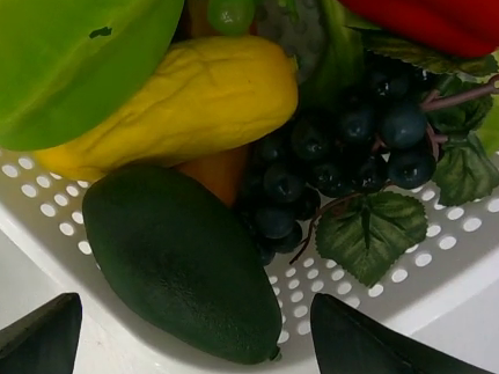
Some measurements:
Which side, left or right, should the arm veer to deliberately nudge the white basket @ (481, 240)?
[a] left
[b] right
-> b
To move the white basket @ (481, 240) off the picture by the shortest route, should it be slid left or right?
[a] left
[b] right
-> b
